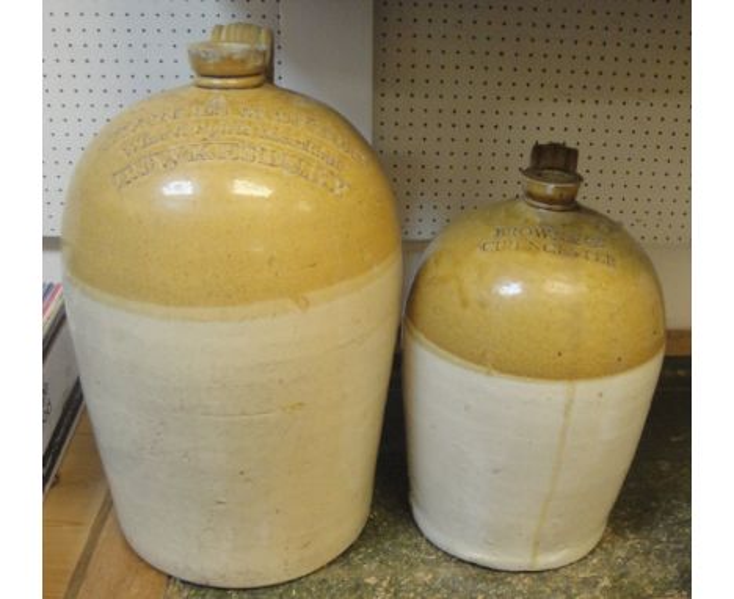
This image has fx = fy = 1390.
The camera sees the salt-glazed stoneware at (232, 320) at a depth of 1.139 m.
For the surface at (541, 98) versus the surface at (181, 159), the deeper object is the surface at (541, 98).
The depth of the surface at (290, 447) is 1.220 m.
